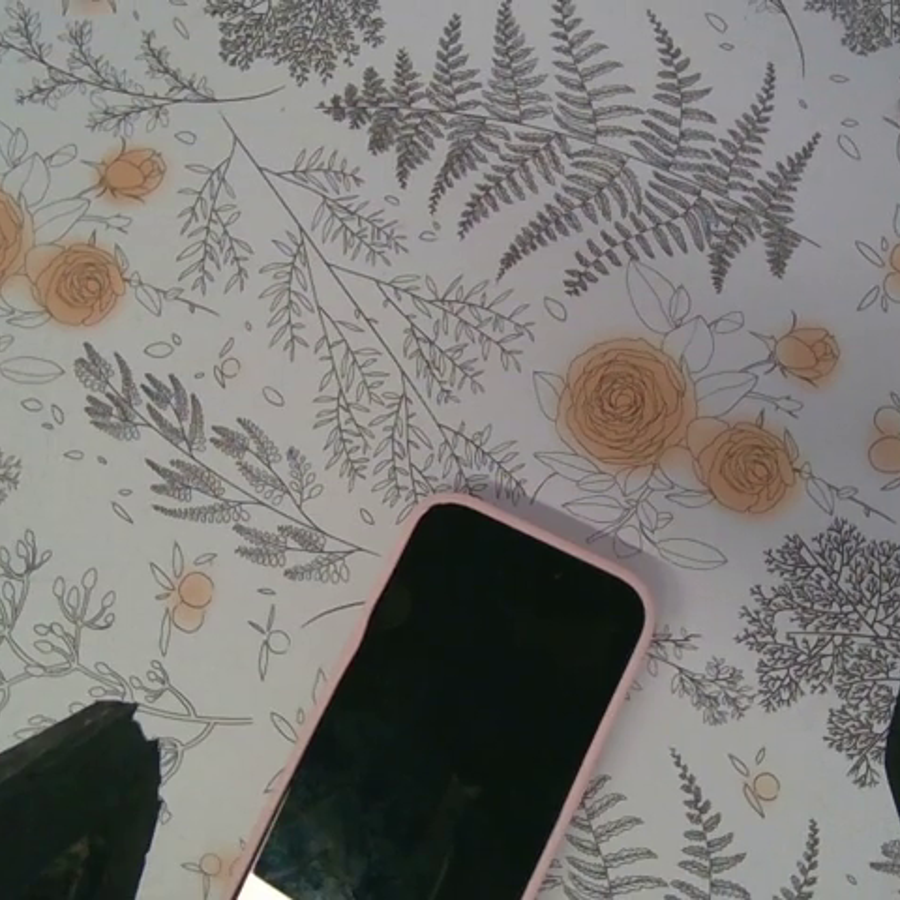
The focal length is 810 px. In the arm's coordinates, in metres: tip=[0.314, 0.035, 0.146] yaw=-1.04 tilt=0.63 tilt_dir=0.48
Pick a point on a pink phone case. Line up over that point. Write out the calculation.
Pink phone case: at (516, 524)
Where the gripper would land: (532, 666)
Error right in the picture ≈ -0.004 m
Error up in the picture ≈ 0.038 m
Picture right, in the arm's axes = (cos(yaw), sin(yaw)) = (cos(-1.04), sin(-1.04)) = (0.506, -0.862)
Picture up, in the arm's axes = (-sin(yaw), cos(yaw)) = (0.862, 0.506)
Move = error right * picture right + error up * picture up = -0.004 * (0.506, -0.862) + 0.038 * (0.862, 0.506) = (0.031, 0.023) m
Goal = tip + move = (0.314, 0.035) + (0.031, 0.023) = (0.345, 0.058) m
Length of the move = sqrt(0.031^2 + 0.023^2) = 0.039 m
Lined up already (within 0.02 m)? 0.039 >= 0.02, so no
